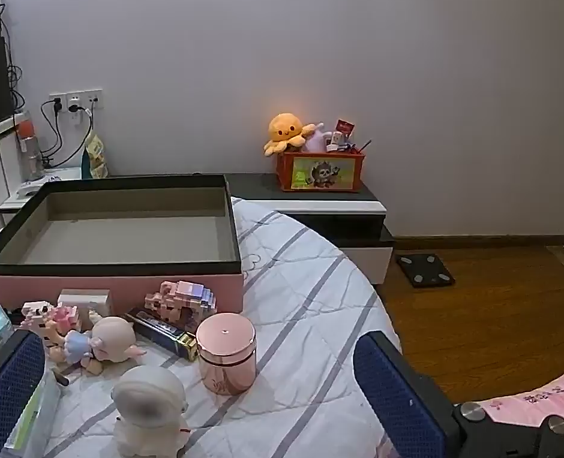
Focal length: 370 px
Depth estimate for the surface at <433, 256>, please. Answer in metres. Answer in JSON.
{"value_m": 1.9}
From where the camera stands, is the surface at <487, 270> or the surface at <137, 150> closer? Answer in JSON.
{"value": "surface at <137, 150>"}
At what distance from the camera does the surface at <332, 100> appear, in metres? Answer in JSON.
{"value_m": 1.5}
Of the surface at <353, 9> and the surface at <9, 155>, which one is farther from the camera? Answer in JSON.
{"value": "surface at <353, 9>"}
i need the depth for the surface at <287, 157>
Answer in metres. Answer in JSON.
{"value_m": 1.4}
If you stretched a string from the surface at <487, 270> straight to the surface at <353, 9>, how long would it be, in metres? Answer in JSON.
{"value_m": 1.5}
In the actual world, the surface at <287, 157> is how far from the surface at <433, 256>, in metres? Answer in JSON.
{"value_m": 1.0}
